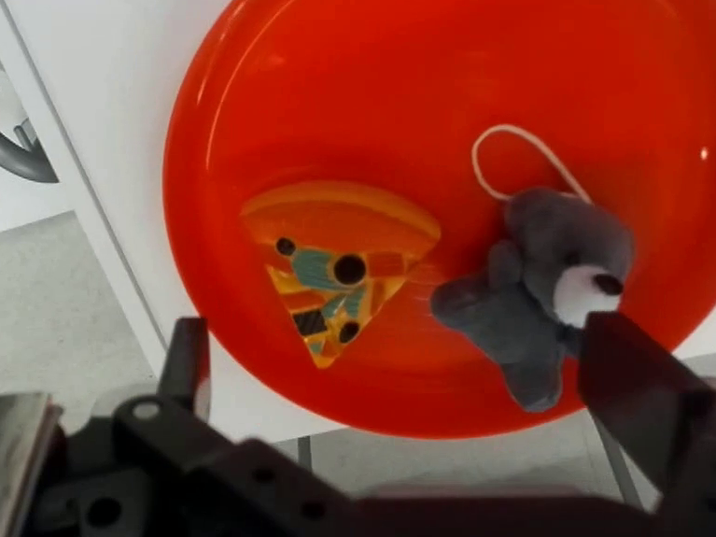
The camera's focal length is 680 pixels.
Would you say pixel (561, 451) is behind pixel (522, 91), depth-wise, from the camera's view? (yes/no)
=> Yes.
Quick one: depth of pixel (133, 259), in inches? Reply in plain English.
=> Roughly 9.8 inches from the viewpoint.
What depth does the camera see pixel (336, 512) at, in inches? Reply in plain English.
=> Around 3.3 inches.
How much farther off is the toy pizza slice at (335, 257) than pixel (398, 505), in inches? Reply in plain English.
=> Looks like 5.5 inches.
